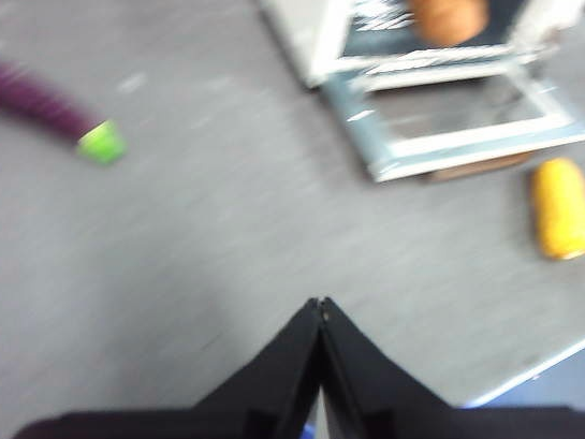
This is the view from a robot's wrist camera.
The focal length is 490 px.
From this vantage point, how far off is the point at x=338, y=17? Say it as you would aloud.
Forty-eight centimetres
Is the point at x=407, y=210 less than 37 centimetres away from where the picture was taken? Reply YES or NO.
NO
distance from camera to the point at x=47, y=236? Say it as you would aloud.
Forty-one centimetres
